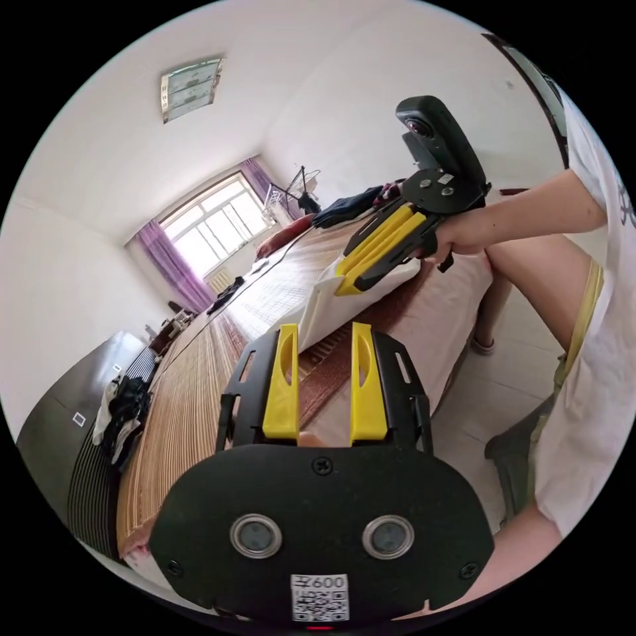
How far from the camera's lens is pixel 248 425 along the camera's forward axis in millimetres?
64

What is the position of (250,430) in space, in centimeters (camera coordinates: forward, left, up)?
(6.2, 2.7, -4.1)

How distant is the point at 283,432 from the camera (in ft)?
0.207

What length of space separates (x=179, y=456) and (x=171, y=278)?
14.360 feet

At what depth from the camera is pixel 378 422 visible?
66 millimetres

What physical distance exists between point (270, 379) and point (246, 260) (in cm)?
497.5

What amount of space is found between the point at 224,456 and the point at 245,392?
0.033 meters

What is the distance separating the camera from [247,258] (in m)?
4.387

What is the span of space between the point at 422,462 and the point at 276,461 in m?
0.046

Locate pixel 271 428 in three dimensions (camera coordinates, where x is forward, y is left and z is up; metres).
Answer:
(0.064, 0.019, -0.040)

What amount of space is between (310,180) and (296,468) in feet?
12.911

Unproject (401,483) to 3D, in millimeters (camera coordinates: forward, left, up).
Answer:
(40, -24, -47)

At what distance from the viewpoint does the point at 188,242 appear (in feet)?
11.576

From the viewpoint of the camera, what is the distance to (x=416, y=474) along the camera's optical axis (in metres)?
0.042

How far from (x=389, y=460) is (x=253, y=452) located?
43 mm

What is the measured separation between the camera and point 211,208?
3574 mm

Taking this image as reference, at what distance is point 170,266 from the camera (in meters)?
3.248

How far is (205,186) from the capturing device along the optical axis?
3.169 meters
